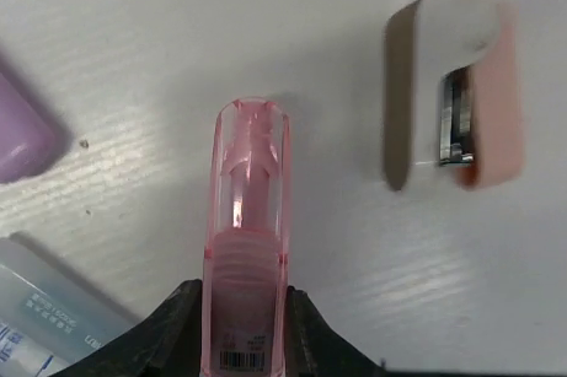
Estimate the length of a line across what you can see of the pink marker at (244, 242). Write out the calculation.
True size ≈ 2.3 cm
Edges: (207, 241), (288, 244)
Size in the image = √((288 - 207)² + (244 - 241)²) = 81 px
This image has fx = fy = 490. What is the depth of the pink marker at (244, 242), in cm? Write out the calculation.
Distance = focal length · true size / size in the image = 490 · 2.3 / 81 = 13.9 cm
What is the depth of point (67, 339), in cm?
16.0
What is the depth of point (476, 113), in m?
0.153
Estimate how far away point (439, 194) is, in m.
0.181
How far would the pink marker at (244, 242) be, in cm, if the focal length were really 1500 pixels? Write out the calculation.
Distance = focal length · true size / size in the image = 1500 · 2.3 / 81 = 42.6 cm
